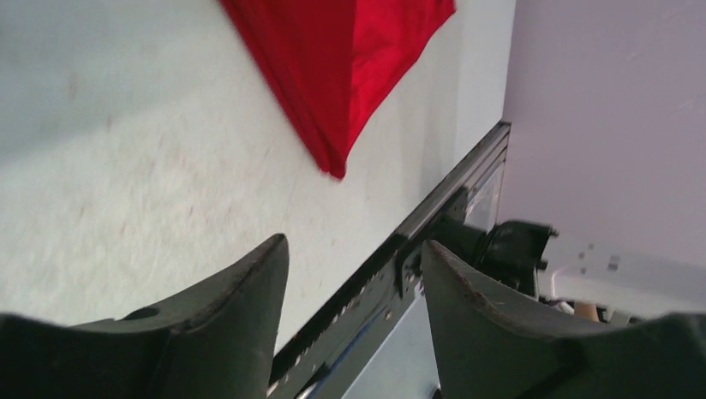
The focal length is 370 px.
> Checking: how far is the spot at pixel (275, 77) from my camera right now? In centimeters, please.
The spot at pixel (275, 77) sits about 22.3 cm away.
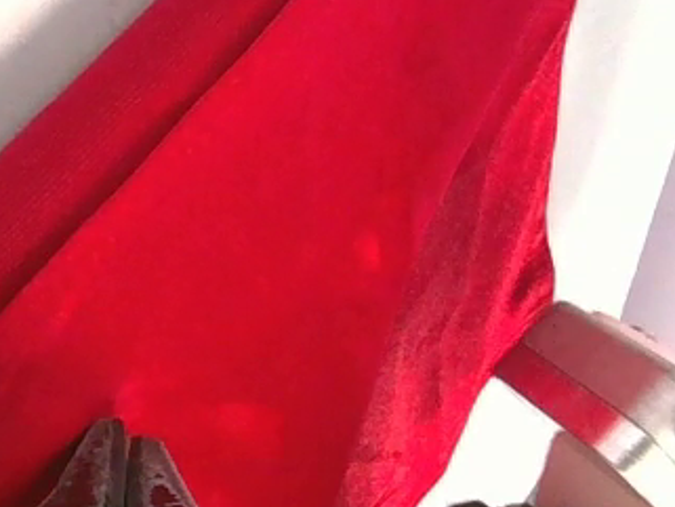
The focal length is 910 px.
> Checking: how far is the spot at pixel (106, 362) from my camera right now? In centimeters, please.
The spot at pixel (106, 362) sits about 13.1 cm away.
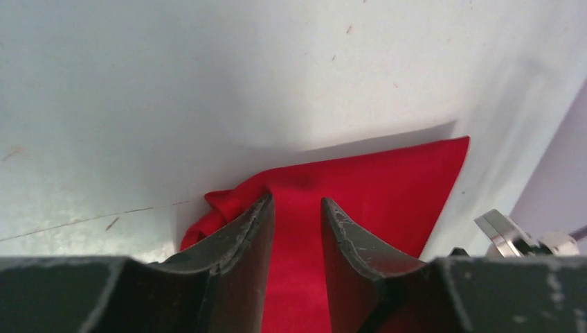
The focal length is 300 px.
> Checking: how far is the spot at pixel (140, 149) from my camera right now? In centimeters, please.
The spot at pixel (140, 149) sits about 10.4 cm away.
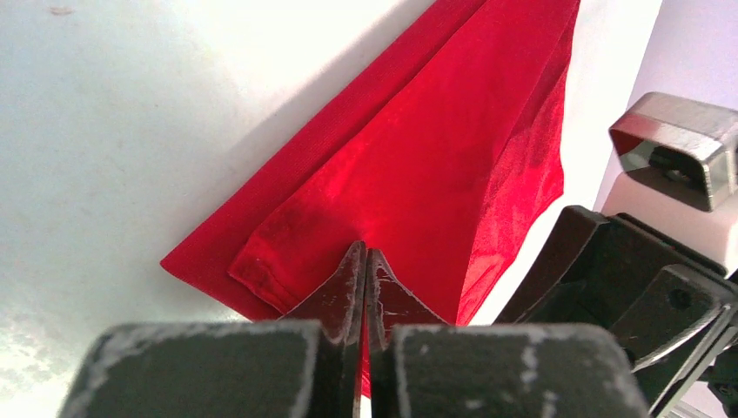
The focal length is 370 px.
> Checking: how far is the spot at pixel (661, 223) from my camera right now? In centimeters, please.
The spot at pixel (661, 223) sits about 16.8 cm away.
